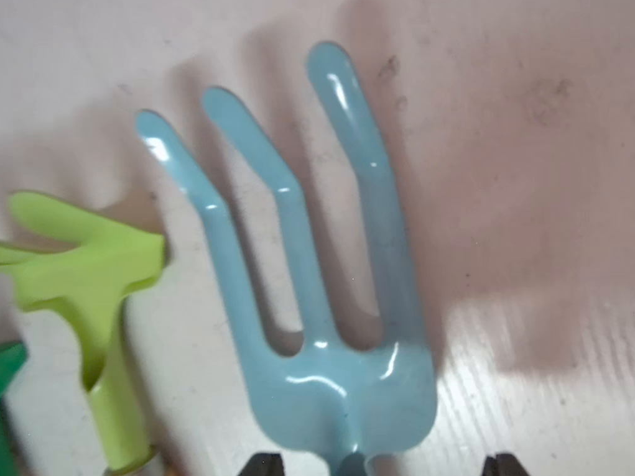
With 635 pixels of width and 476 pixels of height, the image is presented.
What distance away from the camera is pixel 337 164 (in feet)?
0.382

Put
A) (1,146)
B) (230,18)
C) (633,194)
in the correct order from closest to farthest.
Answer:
(633,194) → (230,18) → (1,146)

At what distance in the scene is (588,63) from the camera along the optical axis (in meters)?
0.085

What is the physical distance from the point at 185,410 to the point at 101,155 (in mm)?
88

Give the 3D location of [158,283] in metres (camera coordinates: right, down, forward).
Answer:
(-0.052, 0.015, 0.154)

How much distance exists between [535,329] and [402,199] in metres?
0.049

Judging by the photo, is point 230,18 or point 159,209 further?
point 159,209

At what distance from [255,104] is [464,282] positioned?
2.92 inches

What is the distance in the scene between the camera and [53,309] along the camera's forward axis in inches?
6.65

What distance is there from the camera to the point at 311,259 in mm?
122

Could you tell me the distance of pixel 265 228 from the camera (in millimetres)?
131

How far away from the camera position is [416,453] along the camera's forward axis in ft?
0.423

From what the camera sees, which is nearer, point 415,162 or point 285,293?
point 415,162

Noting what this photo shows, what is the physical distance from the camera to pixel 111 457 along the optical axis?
6.32 inches

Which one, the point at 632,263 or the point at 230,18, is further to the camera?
the point at 230,18

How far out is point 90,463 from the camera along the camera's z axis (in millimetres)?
195

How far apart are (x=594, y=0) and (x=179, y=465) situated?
0.638ft

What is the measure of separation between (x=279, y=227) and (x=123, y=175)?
5.6 centimetres

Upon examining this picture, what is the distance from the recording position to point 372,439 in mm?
122

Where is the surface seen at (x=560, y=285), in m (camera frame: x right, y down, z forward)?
(0.063, 0.011, 0.098)

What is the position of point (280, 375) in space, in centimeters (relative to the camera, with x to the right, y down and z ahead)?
(-1.0, 4.0, 13.5)

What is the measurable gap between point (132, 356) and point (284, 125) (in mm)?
103

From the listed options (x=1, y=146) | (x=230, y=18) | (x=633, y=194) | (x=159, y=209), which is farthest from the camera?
(x=1, y=146)
